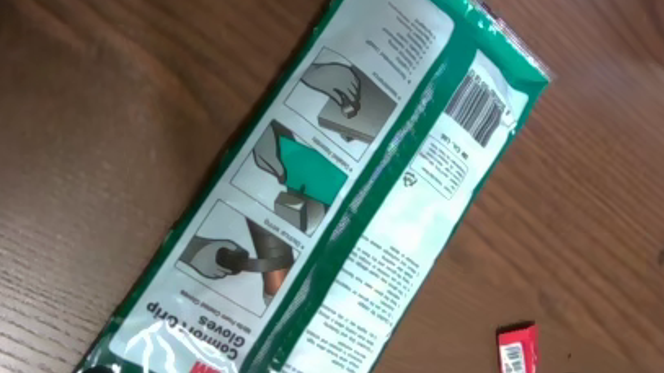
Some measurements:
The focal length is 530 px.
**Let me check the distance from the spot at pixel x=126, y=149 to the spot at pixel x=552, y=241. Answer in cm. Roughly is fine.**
roughly 27 centimetres

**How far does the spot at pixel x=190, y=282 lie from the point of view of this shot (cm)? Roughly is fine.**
Estimated at 25 centimetres.

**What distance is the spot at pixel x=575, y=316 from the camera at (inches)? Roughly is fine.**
I'd say 14 inches.

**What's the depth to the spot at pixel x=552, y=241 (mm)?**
Estimated at 351 millimetres.

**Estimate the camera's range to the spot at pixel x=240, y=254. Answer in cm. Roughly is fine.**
It's about 26 centimetres away.

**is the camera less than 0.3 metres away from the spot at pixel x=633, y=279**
No

